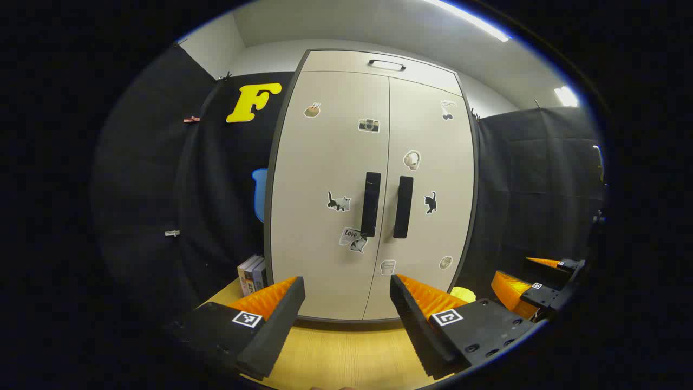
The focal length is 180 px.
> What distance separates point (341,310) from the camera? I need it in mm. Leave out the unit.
380
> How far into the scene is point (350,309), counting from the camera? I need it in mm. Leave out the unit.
380
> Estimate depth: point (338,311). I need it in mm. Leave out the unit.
380
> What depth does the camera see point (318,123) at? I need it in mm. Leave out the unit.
366
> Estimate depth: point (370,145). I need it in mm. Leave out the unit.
370
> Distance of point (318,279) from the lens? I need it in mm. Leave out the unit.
375
